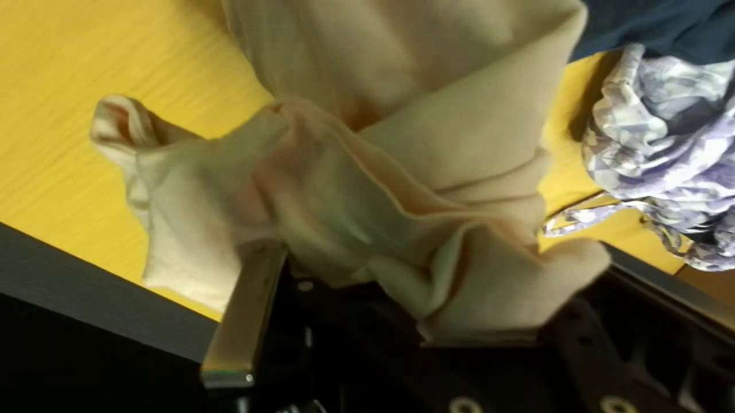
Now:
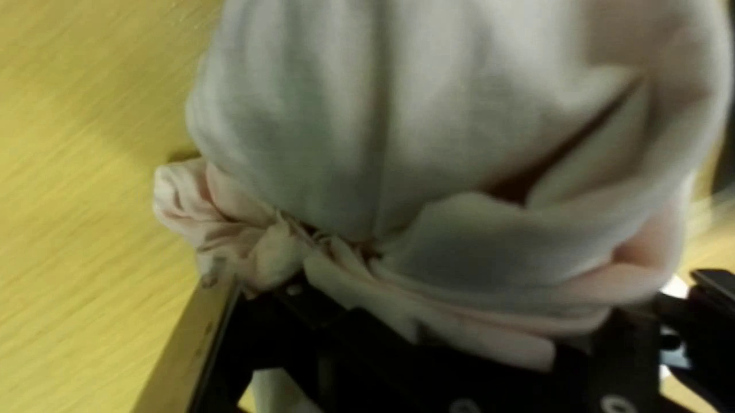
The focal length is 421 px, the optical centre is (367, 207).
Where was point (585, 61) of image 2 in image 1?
out of view
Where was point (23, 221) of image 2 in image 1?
[100, 36]
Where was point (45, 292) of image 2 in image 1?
[117, 88]
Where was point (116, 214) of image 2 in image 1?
[162, 33]
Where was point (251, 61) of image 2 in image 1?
out of view
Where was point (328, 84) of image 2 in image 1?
out of view
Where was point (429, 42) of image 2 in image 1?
out of view
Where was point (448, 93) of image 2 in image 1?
out of view
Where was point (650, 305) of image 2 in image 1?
on the gripper
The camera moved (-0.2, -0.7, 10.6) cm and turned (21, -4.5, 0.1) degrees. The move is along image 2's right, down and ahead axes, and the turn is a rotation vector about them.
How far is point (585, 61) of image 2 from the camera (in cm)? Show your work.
Match in image 1: out of view, so can't triangulate
Depth by eye ~ 11.1 cm
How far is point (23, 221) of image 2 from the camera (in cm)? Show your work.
Match in image 1: (100, 36)
Lens distortion: small
Corrected for the turn = (100, 36) rotated by (-21, 4.5, -0.1) degrees = (161, 203)
Shift in x = 161 - 23 = 138 px
Pixels from centre = 161 - 367 = -206 px
Depth = (focal length * move right - pixels from centre * move ahead) / shift = (421 * (-0.2) - (-206) * 10.6) / 138 = (-84.2 - (-2183.6)) / 138 = 2099.4 / 138 = 15.2 cm
